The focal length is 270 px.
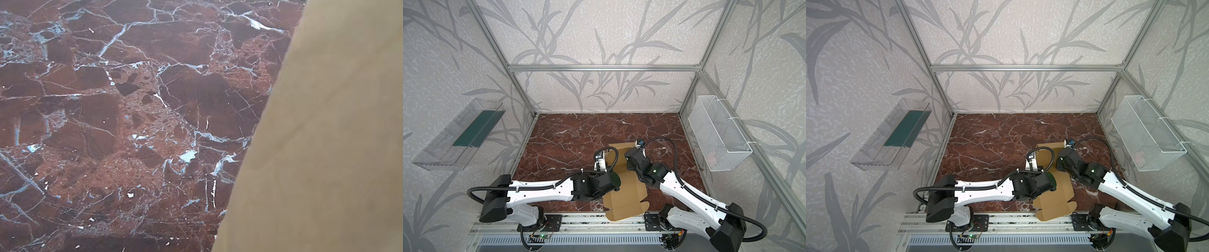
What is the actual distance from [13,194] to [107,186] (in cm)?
9.0

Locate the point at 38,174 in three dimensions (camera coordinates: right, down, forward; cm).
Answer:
(-17.3, 5.0, 31.3)

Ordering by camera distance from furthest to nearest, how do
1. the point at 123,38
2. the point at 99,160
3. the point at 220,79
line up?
the point at 123,38
the point at 220,79
the point at 99,160

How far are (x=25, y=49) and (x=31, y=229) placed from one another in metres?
0.251

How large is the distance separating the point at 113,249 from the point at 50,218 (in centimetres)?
7.1

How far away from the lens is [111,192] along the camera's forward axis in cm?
30.6

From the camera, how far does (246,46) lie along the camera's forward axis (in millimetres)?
463

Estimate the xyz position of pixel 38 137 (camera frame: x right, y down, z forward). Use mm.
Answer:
(-186, 14, 338)

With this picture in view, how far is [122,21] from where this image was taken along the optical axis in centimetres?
46.8

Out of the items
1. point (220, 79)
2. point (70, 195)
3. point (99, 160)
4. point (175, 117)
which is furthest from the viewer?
point (220, 79)

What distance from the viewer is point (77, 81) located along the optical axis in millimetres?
391

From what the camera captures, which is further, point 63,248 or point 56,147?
point 56,147

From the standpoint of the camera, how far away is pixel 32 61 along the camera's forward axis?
405 mm

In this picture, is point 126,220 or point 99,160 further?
point 99,160

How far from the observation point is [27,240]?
0.903ft

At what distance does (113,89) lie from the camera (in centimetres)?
38.8

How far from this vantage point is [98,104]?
0.372 m

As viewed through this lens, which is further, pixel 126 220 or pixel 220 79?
pixel 220 79

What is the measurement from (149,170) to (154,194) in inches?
1.16

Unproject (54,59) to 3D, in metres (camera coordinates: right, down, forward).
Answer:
(-0.202, -0.087, 0.411)

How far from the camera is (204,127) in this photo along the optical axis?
362mm

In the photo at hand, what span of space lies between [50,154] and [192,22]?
299 millimetres

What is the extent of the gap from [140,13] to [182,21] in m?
0.072
